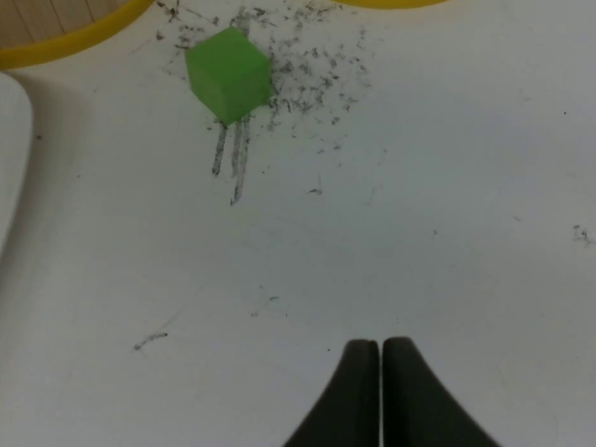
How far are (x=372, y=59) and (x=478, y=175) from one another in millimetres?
107

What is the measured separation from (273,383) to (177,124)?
0.533 feet

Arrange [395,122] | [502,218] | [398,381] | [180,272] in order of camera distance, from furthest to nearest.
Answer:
[395,122], [502,218], [180,272], [398,381]

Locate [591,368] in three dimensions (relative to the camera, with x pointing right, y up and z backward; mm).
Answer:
(155, -77, -293)

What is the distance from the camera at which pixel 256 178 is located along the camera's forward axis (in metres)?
0.34

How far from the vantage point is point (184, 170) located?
1.104 ft

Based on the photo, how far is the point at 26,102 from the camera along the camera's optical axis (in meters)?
0.32

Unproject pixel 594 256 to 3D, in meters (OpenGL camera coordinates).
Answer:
(0.172, -0.019, -0.324)

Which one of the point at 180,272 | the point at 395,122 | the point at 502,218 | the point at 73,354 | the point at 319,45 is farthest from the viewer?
the point at 319,45

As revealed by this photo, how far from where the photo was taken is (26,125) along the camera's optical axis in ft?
1.04

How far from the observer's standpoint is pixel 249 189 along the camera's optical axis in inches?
13.11

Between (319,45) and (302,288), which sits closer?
(302,288)

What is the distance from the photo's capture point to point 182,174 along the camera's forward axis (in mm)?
335

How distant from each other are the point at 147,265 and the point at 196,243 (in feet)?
0.09

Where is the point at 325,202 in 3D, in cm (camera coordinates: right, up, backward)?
(1.6, 1.2, -33.2)

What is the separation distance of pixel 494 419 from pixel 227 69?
23.2cm

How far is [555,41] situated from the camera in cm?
40.3

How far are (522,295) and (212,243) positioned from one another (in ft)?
0.56

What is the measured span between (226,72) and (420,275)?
0.15 m

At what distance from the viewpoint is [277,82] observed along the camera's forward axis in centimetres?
37.0

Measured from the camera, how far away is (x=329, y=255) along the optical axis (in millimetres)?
316

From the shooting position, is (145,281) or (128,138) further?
(128,138)

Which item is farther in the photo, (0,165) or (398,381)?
(0,165)
